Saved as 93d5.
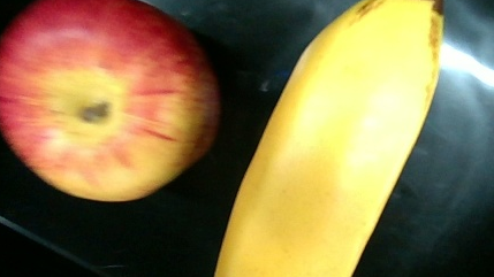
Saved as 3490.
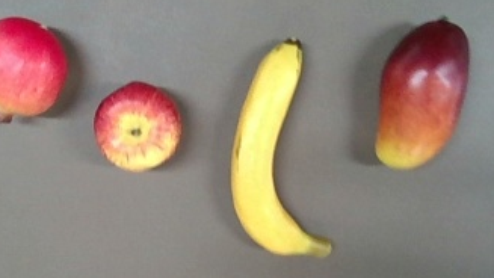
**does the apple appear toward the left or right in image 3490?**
left

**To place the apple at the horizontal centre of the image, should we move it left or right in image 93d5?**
right

